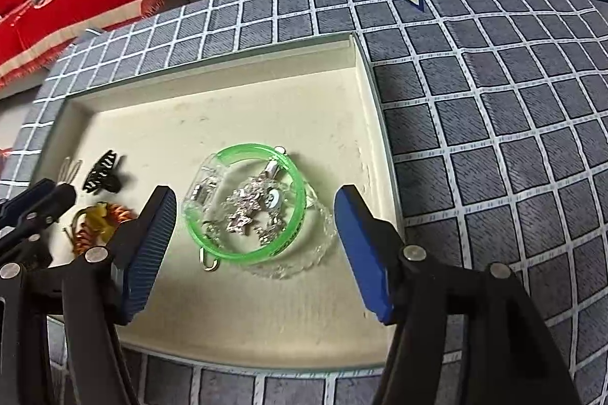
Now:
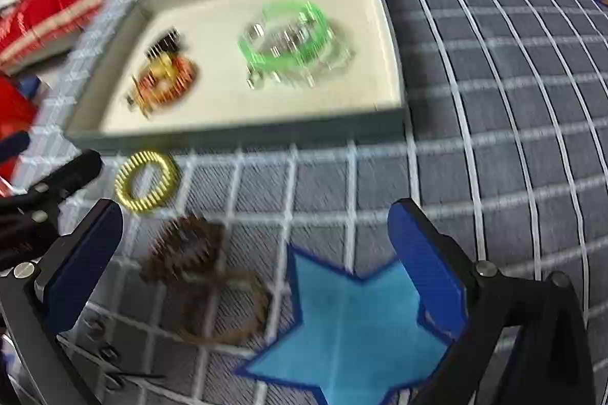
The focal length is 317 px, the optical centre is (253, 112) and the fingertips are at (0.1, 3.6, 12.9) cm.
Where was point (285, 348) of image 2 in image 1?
out of view
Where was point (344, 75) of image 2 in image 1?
[327, 263]
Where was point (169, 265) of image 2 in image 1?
out of view
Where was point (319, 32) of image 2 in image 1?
[294, 204]
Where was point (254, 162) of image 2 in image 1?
[214, 368]
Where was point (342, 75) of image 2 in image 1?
[324, 263]
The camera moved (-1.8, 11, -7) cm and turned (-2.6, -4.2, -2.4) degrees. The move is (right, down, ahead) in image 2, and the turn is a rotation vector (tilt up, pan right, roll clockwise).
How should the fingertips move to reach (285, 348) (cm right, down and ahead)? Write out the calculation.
In image 1: out of view, so can't triangulate
Estimated depth: about 14.0 cm
Right of the camera: about 1.8 cm
Down from the camera: about 13.1 cm
Offset = (right, down, depth) - fingertips = (1.8, 13.1, 14.0) - (0.1, 3.6, 12.9) = (1.7, 9.5, 1.1) cm
If I closed now, would that point be between the fingertips? no
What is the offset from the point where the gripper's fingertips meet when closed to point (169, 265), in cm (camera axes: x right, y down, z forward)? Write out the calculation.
In image 1: out of view, so can't triangulate
Estimated depth: about 18.6 cm
Right of the camera: about -5.6 cm
Down from the camera: about 10.1 cm
Offset = (right, down, depth) - fingertips = (-5.6, 10.1, 18.6) - (0.1, 3.6, 12.9) = (-5.7, 6.5, 5.7) cm
If I closed now, would that point be between the fingertips? no
